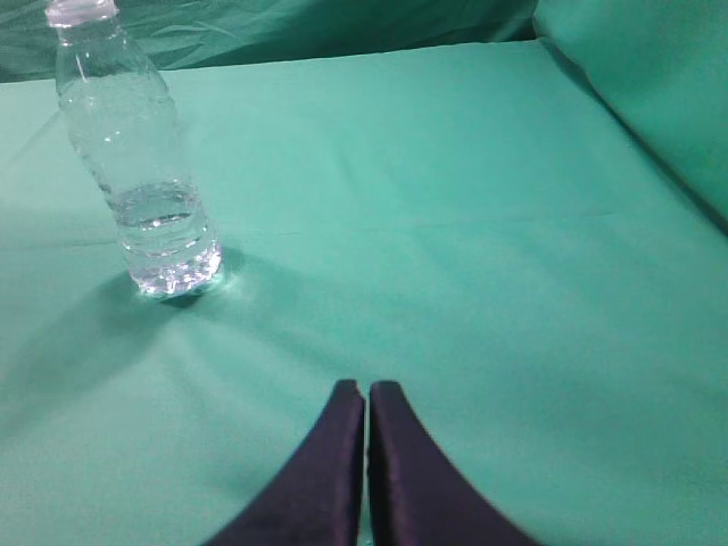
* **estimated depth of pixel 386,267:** 0.346 meters
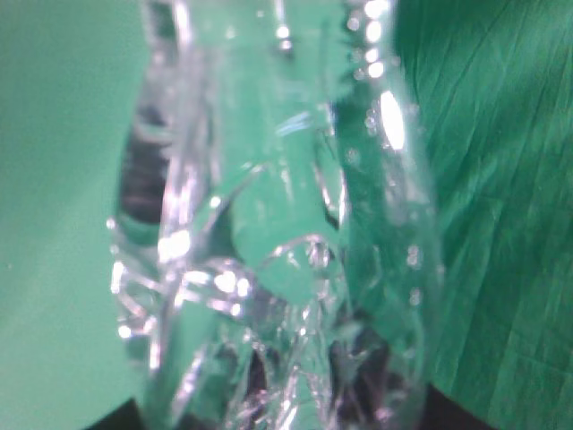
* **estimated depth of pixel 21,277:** 0.194 meters
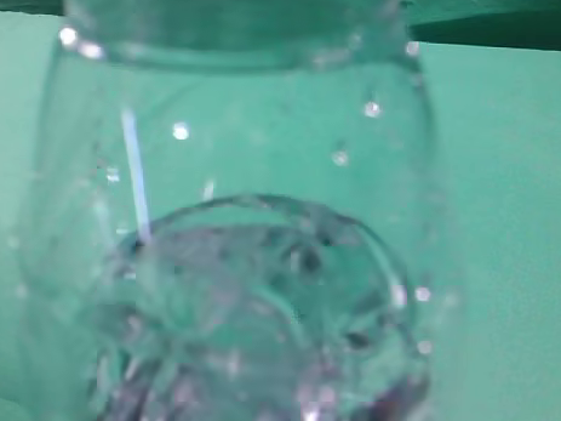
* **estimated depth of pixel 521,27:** 0.427 meters
